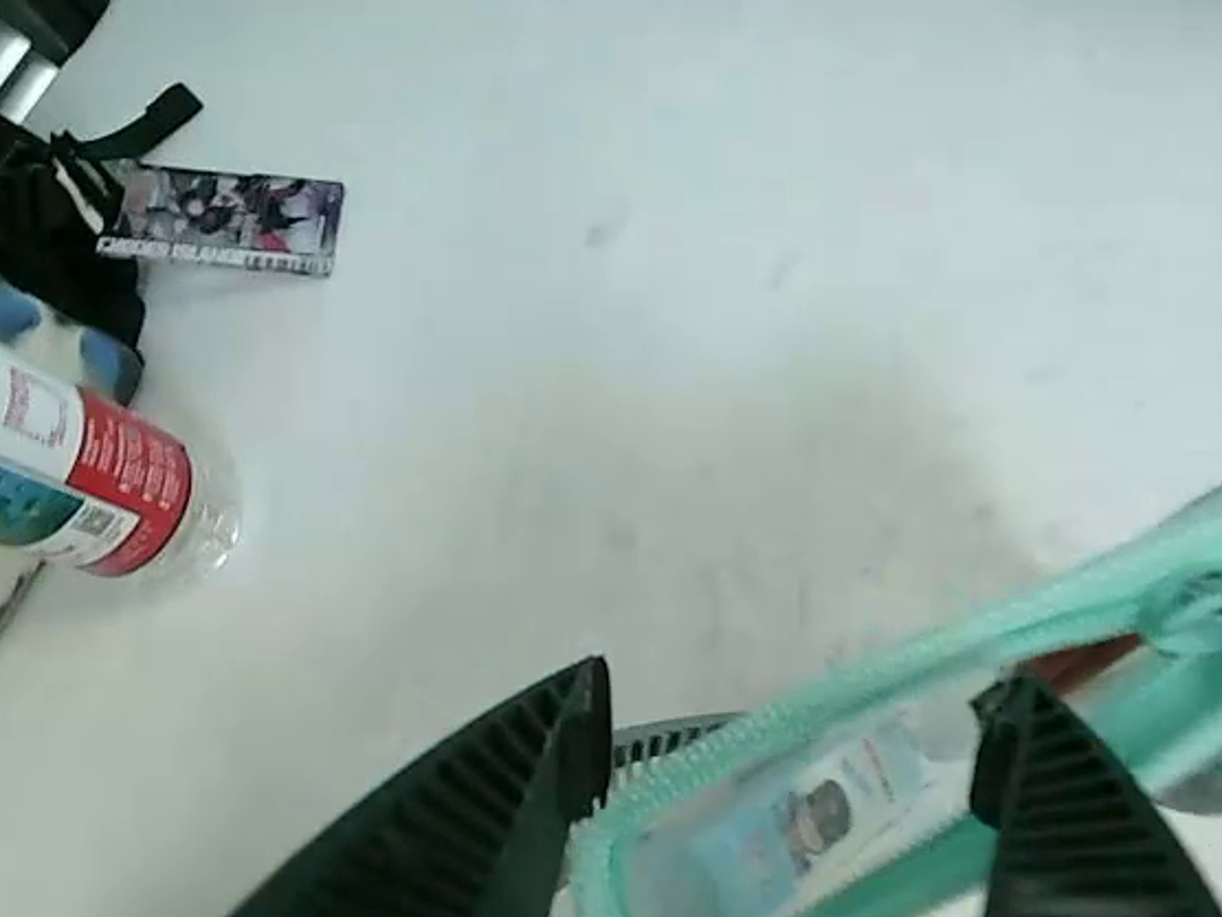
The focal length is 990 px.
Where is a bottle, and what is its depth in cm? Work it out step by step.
Position in the image: (60, 473)
Endpoints: (31, 552), (106, 400)
Span in pixels = sqrt((106 - 31)^2 + (552 - 400)^2) = 169 px
True span: about 6.2 cm
Depth = focal length * true span / span in pixels = 990 * 6.2 / 169 = 36.3 cm
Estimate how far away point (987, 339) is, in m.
0.367
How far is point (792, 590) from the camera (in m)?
0.357
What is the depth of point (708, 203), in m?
0.423
